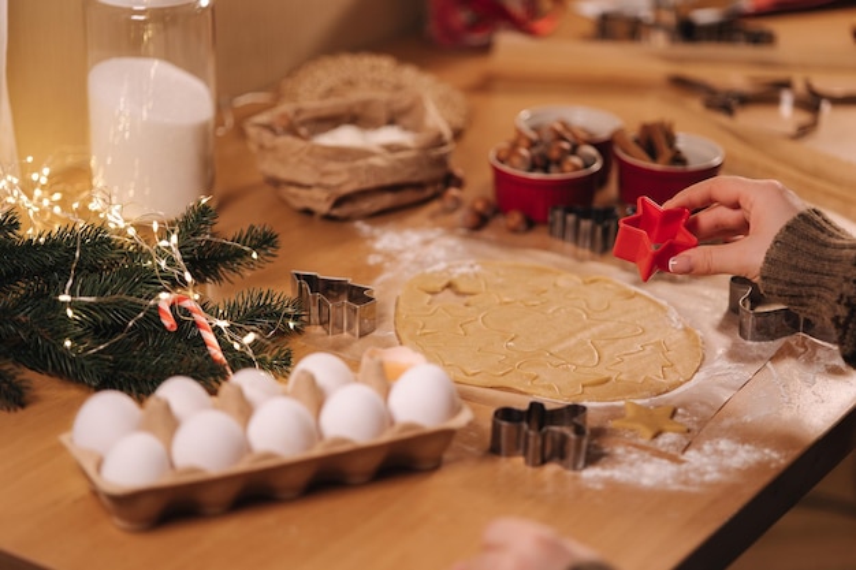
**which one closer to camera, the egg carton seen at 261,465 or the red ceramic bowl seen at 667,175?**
the egg carton

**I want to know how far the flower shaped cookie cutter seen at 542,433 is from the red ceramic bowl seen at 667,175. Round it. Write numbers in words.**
forty centimetres

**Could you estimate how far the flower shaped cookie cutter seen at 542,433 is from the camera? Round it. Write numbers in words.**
one hundred seventeen centimetres

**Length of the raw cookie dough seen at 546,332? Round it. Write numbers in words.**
twenty-three centimetres

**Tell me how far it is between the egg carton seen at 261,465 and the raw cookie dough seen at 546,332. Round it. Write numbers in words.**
thirty-one centimetres

